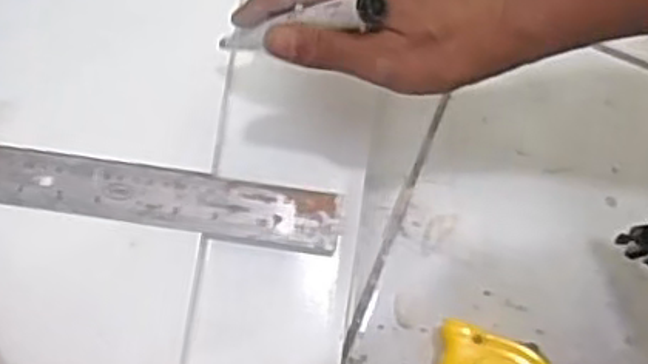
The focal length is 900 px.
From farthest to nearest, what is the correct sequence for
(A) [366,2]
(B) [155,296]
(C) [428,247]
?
(C) [428,247], (B) [155,296], (A) [366,2]

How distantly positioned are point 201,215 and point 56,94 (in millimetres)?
124

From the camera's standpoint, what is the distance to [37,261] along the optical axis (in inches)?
21.55

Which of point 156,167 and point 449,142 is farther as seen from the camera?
point 449,142

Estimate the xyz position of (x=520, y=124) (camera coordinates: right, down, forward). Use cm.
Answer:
(13.5, -4.0, 64.9)

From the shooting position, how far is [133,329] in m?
0.548

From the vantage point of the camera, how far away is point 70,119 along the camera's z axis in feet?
1.858

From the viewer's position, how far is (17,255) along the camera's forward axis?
546 millimetres

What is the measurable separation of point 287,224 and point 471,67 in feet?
0.517

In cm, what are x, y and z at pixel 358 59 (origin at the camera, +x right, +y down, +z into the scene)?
(1.7, -6.3, 46.6)

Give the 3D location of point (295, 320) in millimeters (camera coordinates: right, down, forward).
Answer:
(-18, 86, 567)

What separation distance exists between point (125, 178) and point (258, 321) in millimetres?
123

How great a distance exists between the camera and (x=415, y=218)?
623mm

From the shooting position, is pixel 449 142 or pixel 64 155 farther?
pixel 449 142

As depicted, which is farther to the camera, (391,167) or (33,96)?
(391,167)

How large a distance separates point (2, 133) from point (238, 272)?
17.6cm

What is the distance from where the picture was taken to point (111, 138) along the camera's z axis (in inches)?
22.29

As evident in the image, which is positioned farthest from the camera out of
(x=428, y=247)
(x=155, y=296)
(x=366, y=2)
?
(x=428, y=247)

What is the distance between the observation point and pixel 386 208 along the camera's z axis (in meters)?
0.623

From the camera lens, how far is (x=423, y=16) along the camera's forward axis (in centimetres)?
46.2

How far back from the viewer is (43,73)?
0.569m

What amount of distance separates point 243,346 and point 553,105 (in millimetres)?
278

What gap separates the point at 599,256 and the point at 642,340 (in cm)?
6.0
